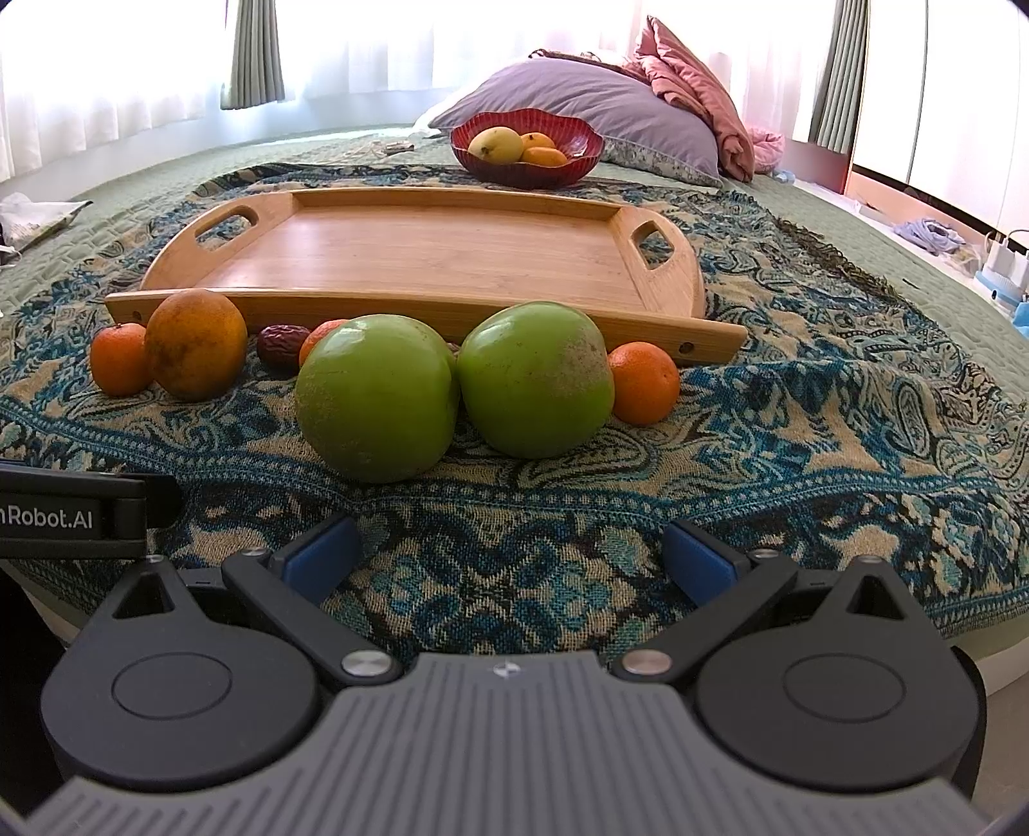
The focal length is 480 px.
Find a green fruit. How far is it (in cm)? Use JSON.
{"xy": [534, 373], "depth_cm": 15.2}
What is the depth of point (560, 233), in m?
0.38
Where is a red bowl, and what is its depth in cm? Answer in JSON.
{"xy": [577, 140], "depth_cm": 63.1}
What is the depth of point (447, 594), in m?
0.13
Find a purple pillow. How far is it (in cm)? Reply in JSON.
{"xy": [648, 134], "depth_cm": 84.2}
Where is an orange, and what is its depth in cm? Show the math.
Pixel: (644, 373)
Endpoints: (641, 342), (648, 423)
Apparent size = sqrt((648 - 641)^2 + (423 - 342)^2) = 81 px
Physical size ≈ 3.3 cm
Distance = focal length * physical size / apparent size = 480 * 3.3 / 81 = 19.6 cm
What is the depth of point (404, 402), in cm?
14.1
